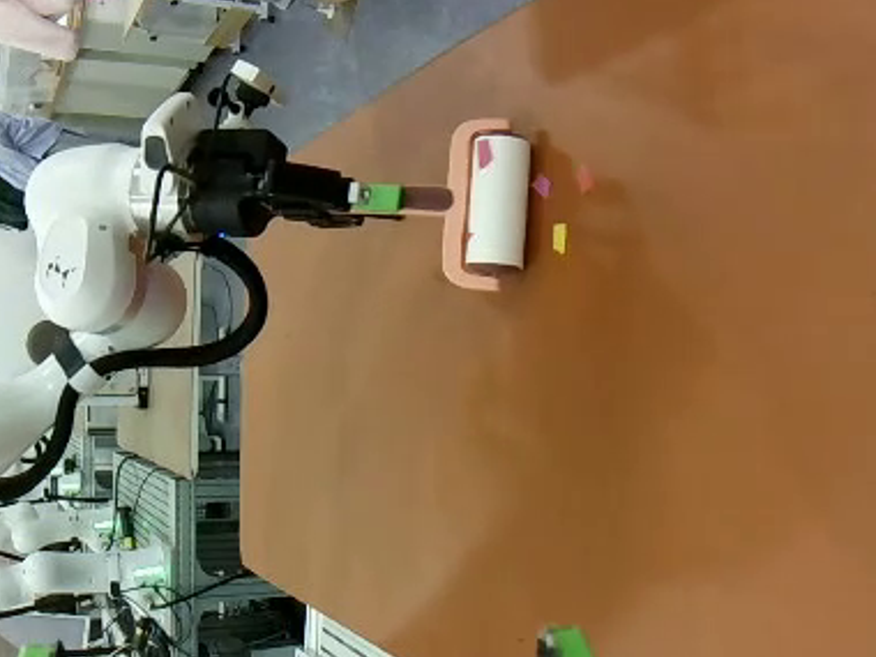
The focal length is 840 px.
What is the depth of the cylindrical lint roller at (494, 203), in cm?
65.2
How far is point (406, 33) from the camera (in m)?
2.249
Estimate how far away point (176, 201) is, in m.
0.665
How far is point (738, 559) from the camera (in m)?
0.453
